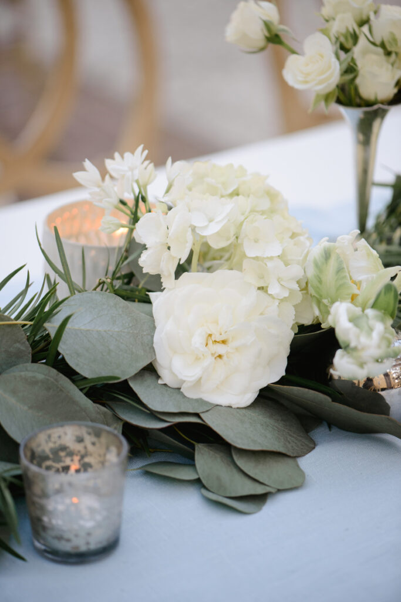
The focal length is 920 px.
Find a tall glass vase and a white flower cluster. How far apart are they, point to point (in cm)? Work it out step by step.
Tall glass vase: pixel (365, 150), depth ≈ 85.1 cm
White flower cluster: pixel (228, 232), depth ≈ 56.9 cm
Gap across the image ≈ 16.6 cm
Depth gap = 85.1 - 56.9 = 28.2 cm
Distance = √(gap across the image² + depth gap²) = √(16.6² + 28.2²) = 32.7 cm
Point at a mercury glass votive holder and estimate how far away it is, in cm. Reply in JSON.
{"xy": [74, 490], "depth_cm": 44.6}
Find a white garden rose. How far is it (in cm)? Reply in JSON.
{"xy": [219, 338], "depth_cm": 52.4}
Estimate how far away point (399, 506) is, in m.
0.511
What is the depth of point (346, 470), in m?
0.533
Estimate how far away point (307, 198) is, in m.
1.013
